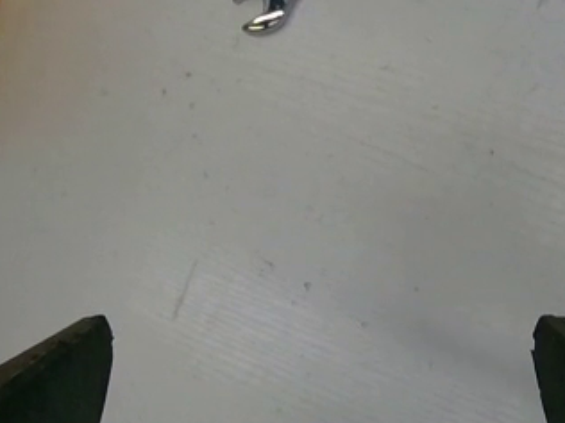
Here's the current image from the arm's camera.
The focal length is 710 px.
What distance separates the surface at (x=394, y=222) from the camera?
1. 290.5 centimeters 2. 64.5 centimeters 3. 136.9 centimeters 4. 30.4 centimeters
4. 30.4 centimeters
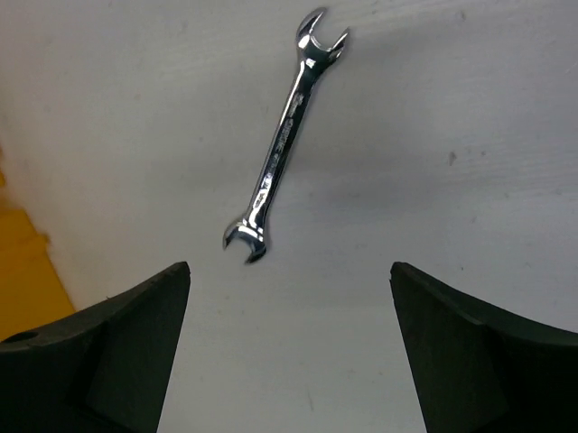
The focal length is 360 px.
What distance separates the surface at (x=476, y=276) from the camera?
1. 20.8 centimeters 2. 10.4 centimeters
1. 20.8 centimeters
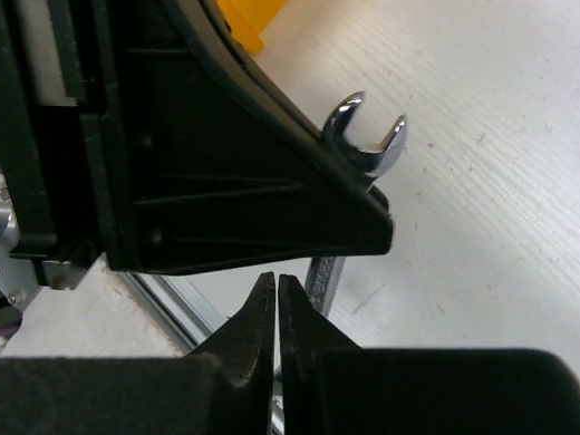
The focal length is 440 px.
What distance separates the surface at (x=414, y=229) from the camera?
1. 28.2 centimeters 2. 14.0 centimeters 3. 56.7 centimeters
1. 28.2 centimeters
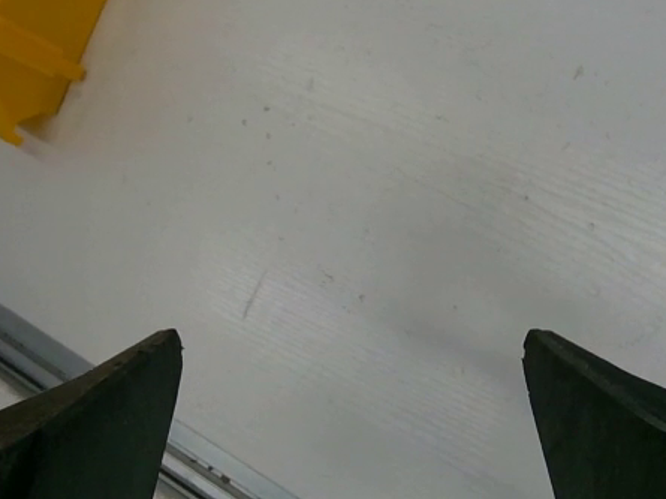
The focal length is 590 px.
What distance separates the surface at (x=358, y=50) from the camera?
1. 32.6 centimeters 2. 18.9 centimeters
1. 32.6 centimeters
